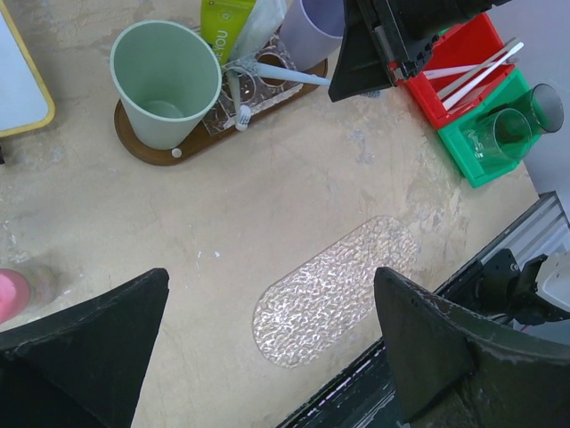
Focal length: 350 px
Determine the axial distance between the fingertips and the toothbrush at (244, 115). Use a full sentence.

Projected onto the approach axis, the distance from the fingertips to the toothbrush at (244, 115) comes to 17.5 cm.

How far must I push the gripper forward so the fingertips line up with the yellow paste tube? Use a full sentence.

Depth-wise, along the approach, the yellow paste tube lies in front of the fingers by 25.7 cm.

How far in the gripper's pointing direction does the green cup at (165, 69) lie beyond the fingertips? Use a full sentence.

Depth-wise, along the approach, the green cup at (165, 69) lies in front of the fingers by 25.7 cm.

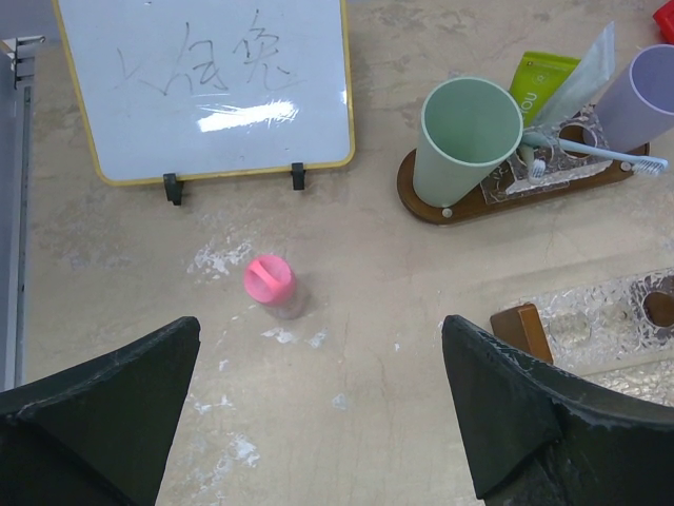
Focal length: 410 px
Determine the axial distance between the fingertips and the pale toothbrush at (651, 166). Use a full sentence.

Projected onto the approach axis, the distance from the fingertips to the pale toothbrush at (651, 166) comes to 20.4 cm.

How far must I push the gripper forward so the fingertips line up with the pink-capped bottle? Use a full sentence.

Depth-wise, along the approach, the pink-capped bottle lies in front of the fingers by 12.9 cm.

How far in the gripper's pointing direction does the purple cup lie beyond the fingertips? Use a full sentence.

Depth-wise, along the approach, the purple cup lies in front of the fingers by 28.6 cm.

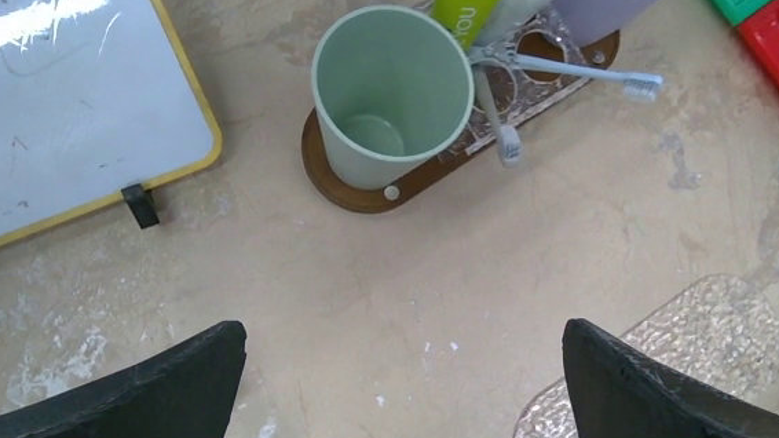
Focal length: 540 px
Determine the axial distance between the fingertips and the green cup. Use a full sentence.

Projected onto the approach axis, the distance from the fingertips to the green cup comes to 24.0 cm.

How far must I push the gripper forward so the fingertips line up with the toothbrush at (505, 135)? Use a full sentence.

Depth-wise, along the approach, the toothbrush at (505, 135) lies in front of the fingers by 14.8 cm.

